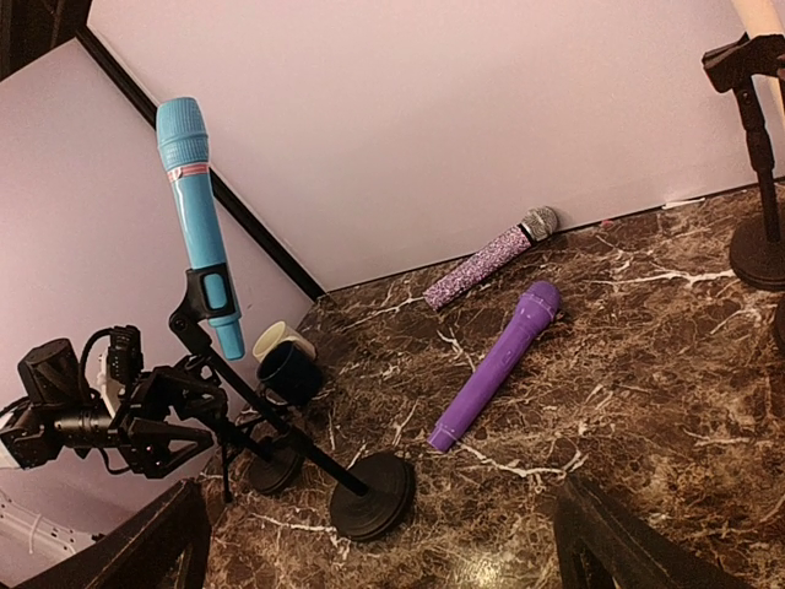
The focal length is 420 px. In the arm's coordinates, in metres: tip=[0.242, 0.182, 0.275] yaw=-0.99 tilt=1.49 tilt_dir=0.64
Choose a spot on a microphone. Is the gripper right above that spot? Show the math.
Microphone: at (180, 131)
Going straight down, the gripper lands: below the picture
Offset right in the picture: about -0.105 m
Offset up in the picture: about 0.274 m
Picture right, in the arm's axes = (cos(yaw), sin(yaw)) = (cos(-0.99), sin(-0.99)) = (0.549, -0.836)
Picture up, in the arm's axes = (-sin(yaw), cos(yaw)) = (0.836, 0.549)
Move = offset right * picture right + offset up * picture up = -0.105 * (0.549, -0.836) + 0.274 * (0.836, 0.549) = (0.171, 0.238) m
Goal = tip + move = (0.242, 0.182) + (0.171, 0.238) = (0.413, 0.420) m
Length of the move = sqrt(0.171^2 + 0.238^2) = 0.293 m
Lined up (within 0.02 m)? 0.293 >= 0.02, so no
